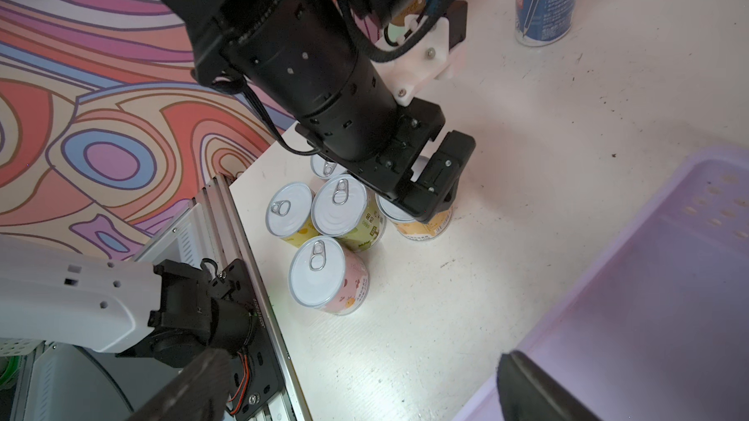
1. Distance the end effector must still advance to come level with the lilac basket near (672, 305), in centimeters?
10.9 cm more.
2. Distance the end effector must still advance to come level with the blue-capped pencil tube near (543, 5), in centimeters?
33.6 cm more.
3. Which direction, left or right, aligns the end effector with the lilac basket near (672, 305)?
I'd say right.
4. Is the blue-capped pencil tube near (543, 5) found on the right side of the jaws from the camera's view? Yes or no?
Yes.
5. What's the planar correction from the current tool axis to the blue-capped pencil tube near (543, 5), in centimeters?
Shift 20.6 cm to the right and 14.3 cm up.
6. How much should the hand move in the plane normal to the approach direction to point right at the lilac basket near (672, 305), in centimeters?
The alignment correction needed for the lilac basket near (672, 305) in the gripper frame is 24.5 cm to the right and 7.7 cm down.
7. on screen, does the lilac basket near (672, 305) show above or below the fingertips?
In the shot, the lilac basket near (672, 305) is above the fingertips.
